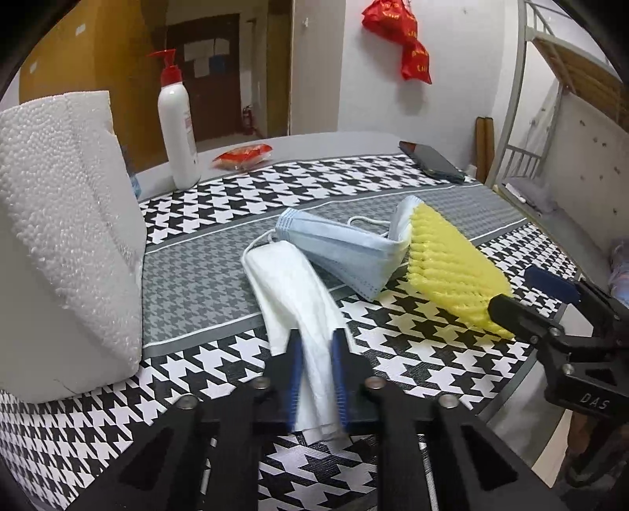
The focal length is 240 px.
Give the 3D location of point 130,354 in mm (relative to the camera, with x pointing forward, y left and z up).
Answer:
(105, 109, -48)

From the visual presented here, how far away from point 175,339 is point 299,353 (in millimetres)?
93

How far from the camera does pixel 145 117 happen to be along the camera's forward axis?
1.388 metres

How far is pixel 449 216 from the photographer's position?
0.250 m

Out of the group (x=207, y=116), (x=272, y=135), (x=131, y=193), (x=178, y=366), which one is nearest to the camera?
(x=178, y=366)

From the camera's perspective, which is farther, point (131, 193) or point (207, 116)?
point (207, 116)

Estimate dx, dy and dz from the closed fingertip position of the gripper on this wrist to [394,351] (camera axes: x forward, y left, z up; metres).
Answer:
(0.008, -0.048, -0.013)

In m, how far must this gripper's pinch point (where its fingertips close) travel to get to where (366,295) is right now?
0.051

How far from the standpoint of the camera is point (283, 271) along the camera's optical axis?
14.7 centimetres

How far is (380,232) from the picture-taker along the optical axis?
21.8cm

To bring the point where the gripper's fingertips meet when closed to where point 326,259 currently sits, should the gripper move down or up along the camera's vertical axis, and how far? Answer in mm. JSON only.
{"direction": "up", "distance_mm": 44}

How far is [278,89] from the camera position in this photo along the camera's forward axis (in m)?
2.024

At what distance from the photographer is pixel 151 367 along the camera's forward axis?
0.392 ft

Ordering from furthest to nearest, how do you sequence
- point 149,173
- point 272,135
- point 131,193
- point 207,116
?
point 207,116, point 272,135, point 149,173, point 131,193

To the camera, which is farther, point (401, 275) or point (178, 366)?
point (401, 275)

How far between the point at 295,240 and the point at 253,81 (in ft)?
11.883

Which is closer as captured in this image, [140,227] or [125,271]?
[125,271]

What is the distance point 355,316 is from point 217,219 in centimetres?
16.8

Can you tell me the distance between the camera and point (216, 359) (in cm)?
13.0

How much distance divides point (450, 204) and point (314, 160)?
20.8 cm

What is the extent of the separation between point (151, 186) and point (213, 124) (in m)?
3.572

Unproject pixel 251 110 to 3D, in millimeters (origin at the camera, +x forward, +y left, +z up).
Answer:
(2850, 950, 2375)

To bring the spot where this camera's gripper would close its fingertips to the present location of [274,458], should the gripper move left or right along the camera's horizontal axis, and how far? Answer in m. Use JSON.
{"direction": "left", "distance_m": 0.021}

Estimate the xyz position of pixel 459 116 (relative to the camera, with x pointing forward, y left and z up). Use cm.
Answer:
(135.2, -112.5, 123.1)

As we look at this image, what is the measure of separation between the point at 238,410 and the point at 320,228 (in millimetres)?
120

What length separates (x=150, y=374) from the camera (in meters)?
0.116

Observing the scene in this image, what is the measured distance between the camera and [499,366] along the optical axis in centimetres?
12.5
